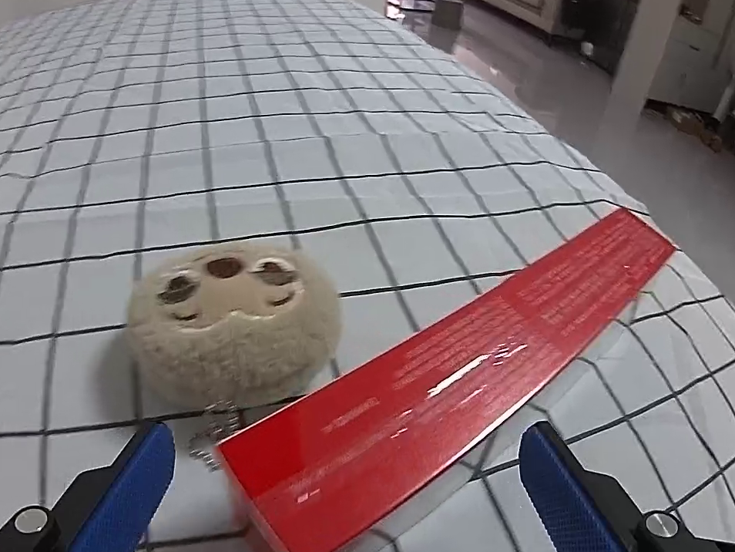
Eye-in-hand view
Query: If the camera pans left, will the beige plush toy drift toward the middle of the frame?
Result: yes
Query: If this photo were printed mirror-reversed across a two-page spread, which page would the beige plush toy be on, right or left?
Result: right
